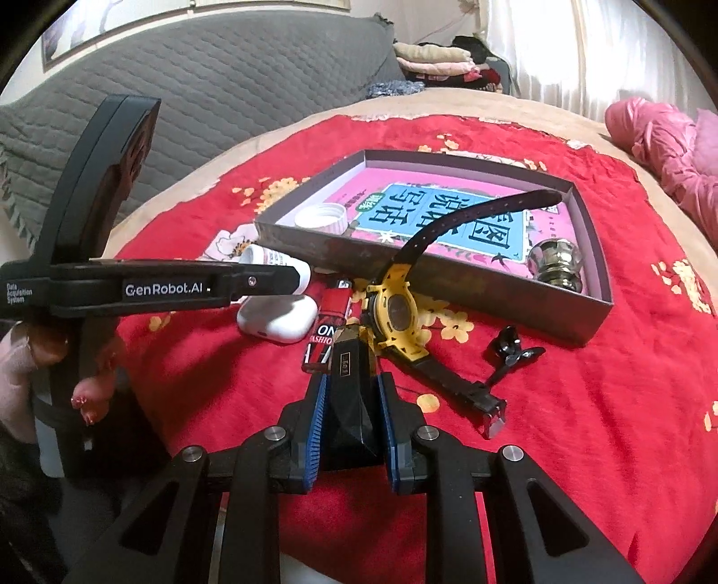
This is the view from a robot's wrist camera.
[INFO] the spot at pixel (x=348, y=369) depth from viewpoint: 5 in
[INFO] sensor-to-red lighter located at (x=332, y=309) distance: 8 in
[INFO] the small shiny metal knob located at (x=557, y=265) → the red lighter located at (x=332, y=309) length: 6 in
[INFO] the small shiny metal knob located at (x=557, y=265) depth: 6 in
